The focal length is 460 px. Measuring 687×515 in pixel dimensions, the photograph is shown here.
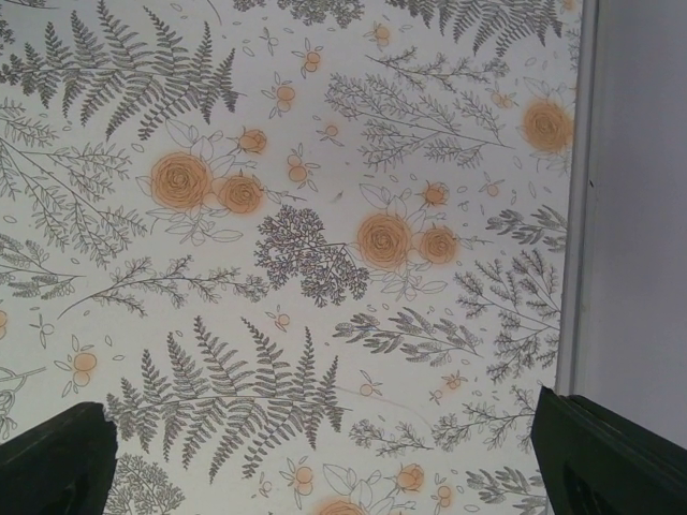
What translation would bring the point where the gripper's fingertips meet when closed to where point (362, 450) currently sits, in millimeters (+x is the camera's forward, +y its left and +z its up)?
(211, -14, -93)

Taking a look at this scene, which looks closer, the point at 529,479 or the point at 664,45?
the point at 529,479

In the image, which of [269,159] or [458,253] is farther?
[458,253]

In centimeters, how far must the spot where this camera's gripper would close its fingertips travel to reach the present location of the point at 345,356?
22.1

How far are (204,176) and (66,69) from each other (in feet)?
0.384

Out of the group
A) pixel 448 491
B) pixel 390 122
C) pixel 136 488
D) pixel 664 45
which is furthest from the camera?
pixel 664 45

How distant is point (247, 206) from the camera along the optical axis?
1.032ft

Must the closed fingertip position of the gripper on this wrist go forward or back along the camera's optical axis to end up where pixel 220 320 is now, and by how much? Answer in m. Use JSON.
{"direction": "forward", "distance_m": 0.203}

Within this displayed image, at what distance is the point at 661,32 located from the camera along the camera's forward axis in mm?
399

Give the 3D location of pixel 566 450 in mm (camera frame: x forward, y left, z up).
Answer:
(93, -44, -38)

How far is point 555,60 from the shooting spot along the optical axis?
1.299ft

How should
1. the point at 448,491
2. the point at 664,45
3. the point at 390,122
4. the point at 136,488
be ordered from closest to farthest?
the point at 136,488 → the point at 448,491 → the point at 390,122 → the point at 664,45

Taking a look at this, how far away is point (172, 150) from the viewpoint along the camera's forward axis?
309mm

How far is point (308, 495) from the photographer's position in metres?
0.293

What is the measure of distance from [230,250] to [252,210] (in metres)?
0.032

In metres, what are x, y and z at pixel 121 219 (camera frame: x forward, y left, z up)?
(0.294, 0.145, 0.025)

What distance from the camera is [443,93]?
365mm

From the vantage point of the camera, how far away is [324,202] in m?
0.328

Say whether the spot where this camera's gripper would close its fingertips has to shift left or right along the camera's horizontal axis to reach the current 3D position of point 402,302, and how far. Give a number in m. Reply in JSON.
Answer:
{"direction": "right", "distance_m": 0.043}

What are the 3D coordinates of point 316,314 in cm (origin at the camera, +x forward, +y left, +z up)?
(31.3, 1.9, -3.9)

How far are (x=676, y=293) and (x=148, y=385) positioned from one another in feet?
1.219

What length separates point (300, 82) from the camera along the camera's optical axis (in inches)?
13.34

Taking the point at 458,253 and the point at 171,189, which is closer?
the point at 171,189

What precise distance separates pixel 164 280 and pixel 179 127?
0.349ft

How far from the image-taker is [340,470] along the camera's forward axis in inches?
11.82

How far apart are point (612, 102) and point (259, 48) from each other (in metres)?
0.320

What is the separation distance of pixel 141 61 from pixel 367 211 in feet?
0.622
